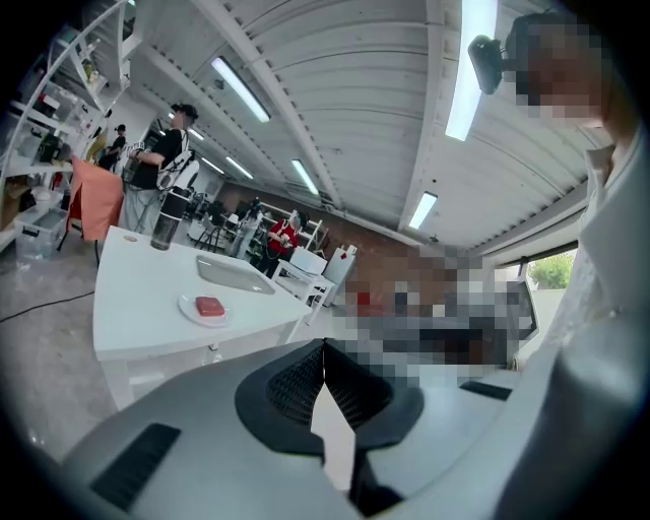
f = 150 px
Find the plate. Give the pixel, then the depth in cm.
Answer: (190,310), 29 cm
